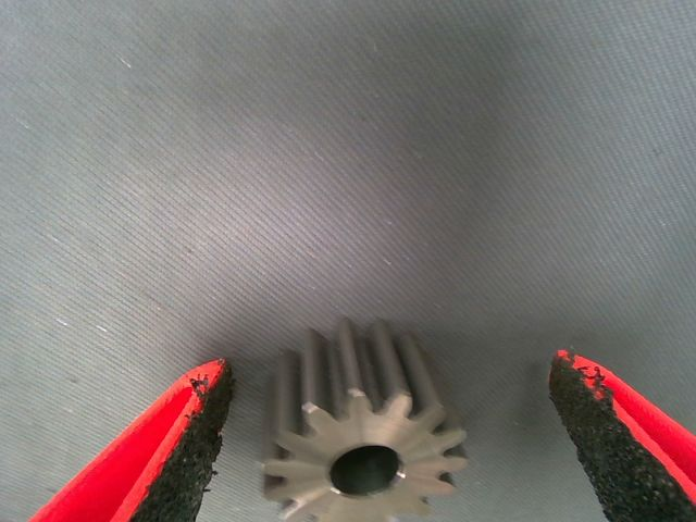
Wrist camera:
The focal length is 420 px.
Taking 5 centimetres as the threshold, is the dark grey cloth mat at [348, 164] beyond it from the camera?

Yes.

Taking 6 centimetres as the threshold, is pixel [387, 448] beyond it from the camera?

Yes.

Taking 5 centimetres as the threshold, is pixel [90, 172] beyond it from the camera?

Yes.

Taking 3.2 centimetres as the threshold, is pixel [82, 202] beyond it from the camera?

Yes.

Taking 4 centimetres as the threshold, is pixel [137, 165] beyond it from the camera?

Yes.

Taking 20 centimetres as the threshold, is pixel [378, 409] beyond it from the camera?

No.

